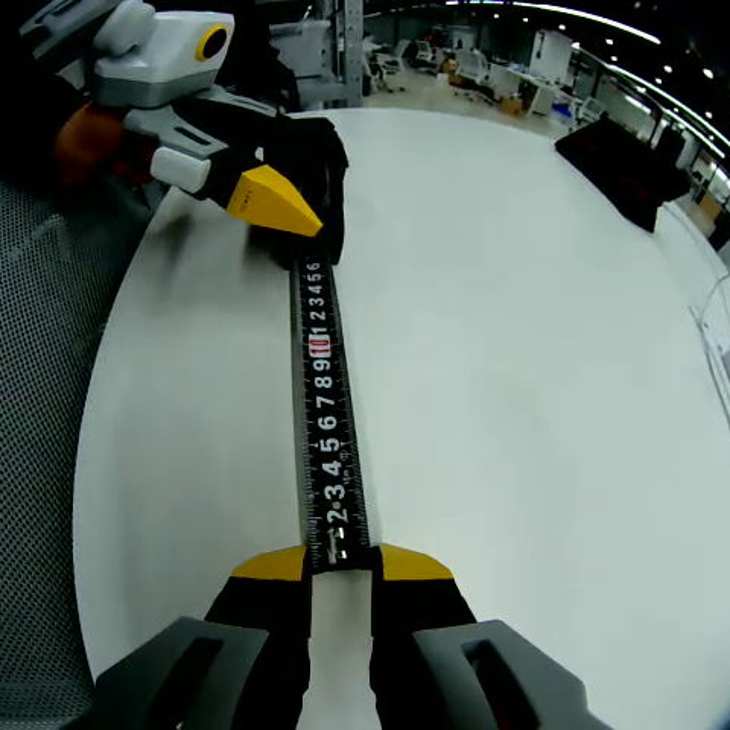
sensor-to-tape measure at (330, 478) distance (cm): 12
